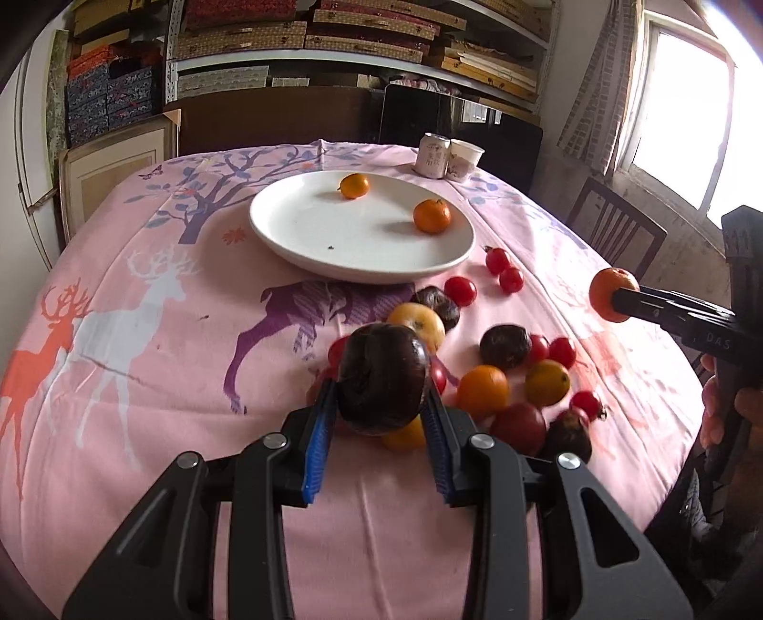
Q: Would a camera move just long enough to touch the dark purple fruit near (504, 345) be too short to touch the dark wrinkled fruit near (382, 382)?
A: No.
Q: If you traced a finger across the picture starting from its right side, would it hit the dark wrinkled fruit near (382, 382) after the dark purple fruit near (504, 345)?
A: Yes.
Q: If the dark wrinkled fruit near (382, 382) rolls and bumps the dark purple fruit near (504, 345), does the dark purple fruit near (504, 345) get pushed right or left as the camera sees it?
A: Right.
